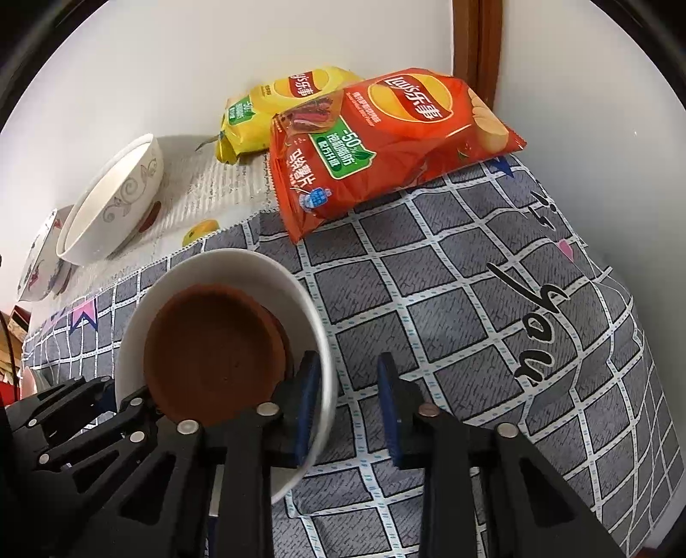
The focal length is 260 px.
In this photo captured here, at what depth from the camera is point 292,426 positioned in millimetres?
70

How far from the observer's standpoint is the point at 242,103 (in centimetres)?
20.9

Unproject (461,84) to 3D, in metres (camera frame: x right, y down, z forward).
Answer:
(0.089, -0.165, 0.147)

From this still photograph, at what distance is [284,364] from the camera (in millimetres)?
111

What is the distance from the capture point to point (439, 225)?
0.173 m

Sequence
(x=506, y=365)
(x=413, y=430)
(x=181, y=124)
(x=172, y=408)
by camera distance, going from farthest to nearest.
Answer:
(x=181, y=124), (x=506, y=365), (x=172, y=408), (x=413, y=430)

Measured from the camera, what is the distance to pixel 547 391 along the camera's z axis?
101 millimetres

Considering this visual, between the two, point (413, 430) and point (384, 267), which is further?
point (384, 267)

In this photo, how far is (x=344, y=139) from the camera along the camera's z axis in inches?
5.93

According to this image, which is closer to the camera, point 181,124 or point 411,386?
point 411,386

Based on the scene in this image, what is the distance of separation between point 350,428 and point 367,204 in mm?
151

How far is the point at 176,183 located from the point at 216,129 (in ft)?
0.349

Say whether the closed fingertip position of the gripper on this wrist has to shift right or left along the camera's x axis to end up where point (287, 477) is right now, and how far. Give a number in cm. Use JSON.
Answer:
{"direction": "left", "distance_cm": 2.2}

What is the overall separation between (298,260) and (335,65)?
30.9cm

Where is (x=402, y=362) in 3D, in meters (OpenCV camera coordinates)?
(0.029, 0.037, 0.135)

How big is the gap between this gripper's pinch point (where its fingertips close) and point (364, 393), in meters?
0.018

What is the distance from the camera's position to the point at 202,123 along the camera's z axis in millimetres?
278

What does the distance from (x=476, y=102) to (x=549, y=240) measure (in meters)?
0.118

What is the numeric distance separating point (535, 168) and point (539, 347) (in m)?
0.325

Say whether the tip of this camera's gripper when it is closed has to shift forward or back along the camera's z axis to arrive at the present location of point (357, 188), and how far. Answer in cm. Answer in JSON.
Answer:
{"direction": "forward", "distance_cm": 2.3}

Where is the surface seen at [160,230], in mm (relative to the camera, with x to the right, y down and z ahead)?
(-201, -66, 225)

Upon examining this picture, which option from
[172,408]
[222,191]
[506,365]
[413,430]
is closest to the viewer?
[413,430]

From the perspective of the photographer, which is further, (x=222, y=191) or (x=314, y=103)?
(x=222, y=191)

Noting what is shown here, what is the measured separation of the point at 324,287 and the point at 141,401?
0.120 metres

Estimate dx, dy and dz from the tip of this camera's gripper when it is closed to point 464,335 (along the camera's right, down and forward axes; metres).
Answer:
(0.062, -0.013, 0.005)

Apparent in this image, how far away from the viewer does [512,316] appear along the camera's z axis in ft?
0.429

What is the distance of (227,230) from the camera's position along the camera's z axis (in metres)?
0.191
